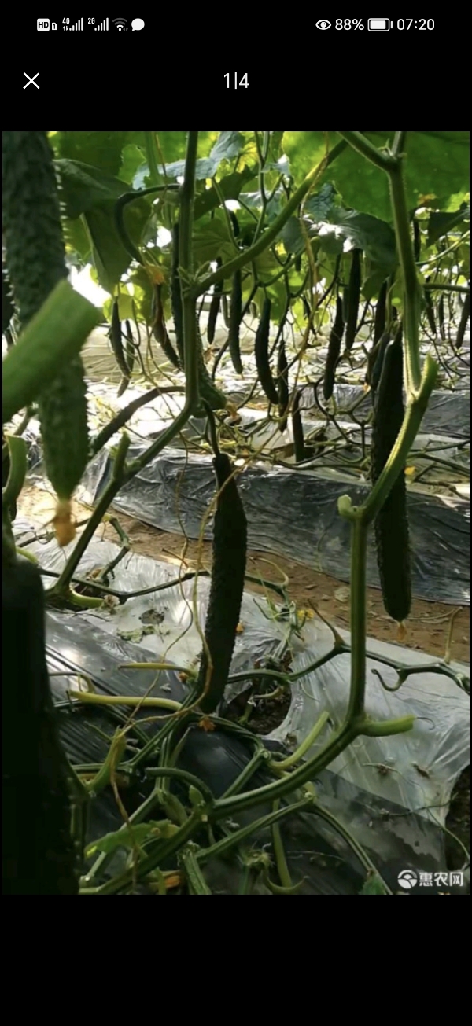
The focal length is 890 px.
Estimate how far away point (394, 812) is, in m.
1.029
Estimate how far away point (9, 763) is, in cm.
50.9
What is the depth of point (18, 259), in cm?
51.0
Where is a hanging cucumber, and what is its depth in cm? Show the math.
Location: (396, 498)
Edge pixels: (394, 619), (396, 333)
Apparent size = sqrt((396 - 394)**2 + (619 - 333)**2) = 286 px
Actual size ~ 30.0 cm
Depth = focal length * actual size / apparent size = 890 * 30.0 / 286 = 93.4 cm
